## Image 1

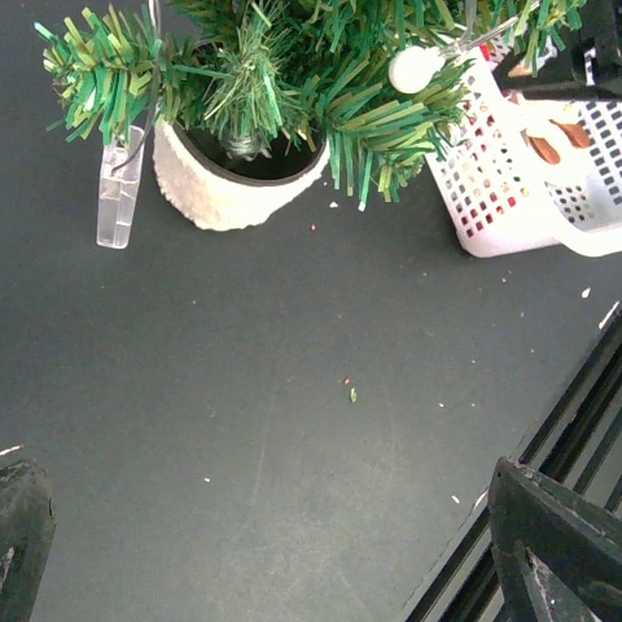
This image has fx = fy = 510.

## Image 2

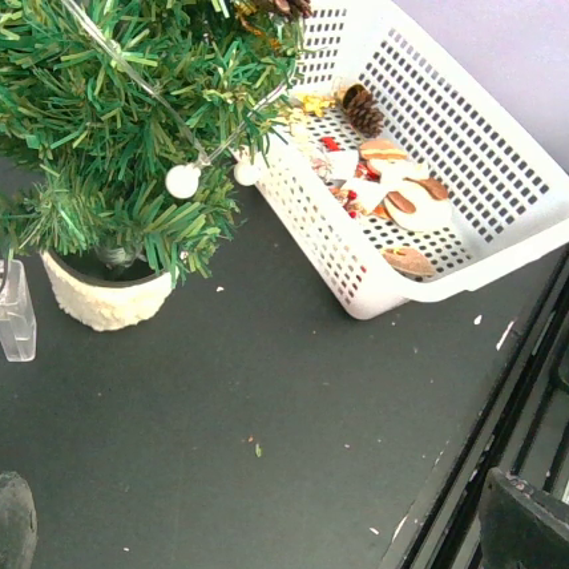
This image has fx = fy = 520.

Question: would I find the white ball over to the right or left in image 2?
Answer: left

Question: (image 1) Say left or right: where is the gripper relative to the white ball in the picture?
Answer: left

